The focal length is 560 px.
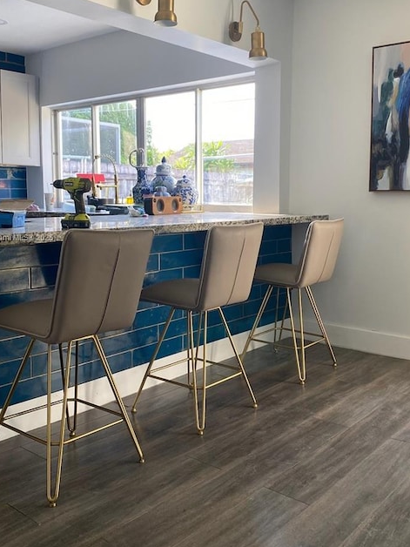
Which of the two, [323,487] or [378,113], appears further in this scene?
[378,113]

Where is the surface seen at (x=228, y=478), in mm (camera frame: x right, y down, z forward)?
(93, 797, 2224)

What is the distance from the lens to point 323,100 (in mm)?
3913

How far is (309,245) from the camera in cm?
322

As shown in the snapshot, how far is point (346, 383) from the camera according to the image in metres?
3.27

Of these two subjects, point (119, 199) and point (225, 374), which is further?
point (119, 199)

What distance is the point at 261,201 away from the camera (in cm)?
414

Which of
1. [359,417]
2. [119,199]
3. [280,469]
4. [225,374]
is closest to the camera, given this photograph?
[280,469]

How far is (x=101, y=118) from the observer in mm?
5467

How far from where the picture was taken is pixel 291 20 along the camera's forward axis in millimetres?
3980

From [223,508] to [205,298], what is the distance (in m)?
0.91

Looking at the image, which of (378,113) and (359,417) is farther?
(378,113)

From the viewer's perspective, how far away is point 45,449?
2.51m

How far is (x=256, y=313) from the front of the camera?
4026 millimetres

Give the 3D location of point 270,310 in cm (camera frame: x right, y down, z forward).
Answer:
(49, 27, 417)

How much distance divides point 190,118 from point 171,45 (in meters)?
0.62

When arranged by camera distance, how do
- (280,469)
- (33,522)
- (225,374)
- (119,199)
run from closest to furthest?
(33,522)
(280,469)
(225,374)
(119,199)

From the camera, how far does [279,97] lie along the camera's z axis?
13.0ft

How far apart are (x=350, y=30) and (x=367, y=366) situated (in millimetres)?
2273

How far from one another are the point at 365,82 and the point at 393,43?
0.97ft

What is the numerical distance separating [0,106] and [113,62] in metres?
1.29

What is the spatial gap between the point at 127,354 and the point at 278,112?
207 cm

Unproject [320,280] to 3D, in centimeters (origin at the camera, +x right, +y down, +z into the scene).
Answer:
(72, 4, 345)
